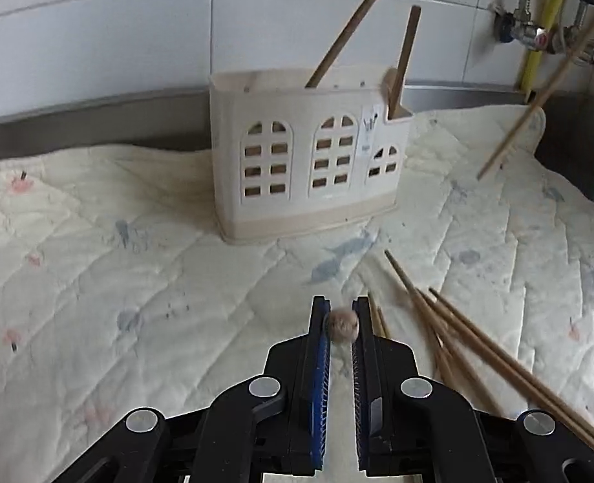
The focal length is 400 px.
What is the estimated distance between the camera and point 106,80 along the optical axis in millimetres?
350

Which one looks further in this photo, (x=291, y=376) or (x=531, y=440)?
(x=291, y=376)

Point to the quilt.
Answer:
(81,256)

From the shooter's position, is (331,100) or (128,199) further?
(128,199)

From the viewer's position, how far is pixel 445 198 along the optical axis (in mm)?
448

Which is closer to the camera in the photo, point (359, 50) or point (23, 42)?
point (23, 42)

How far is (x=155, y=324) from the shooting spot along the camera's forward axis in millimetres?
284

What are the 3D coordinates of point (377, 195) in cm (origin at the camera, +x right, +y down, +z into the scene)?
(8.3, -4.7, 40.3)

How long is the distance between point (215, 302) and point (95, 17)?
0.960ft

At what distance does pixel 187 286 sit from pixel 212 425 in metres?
0.262

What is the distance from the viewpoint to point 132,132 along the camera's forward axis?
370 millimetres

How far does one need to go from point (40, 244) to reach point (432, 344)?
37.1 centimetres

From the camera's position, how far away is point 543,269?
347 mm

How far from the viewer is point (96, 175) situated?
0.367 m

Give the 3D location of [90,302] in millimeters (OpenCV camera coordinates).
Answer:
(-170, 53, 294)

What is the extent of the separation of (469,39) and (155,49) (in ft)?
1.274

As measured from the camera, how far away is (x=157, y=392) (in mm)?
240

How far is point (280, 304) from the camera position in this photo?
1.015ft
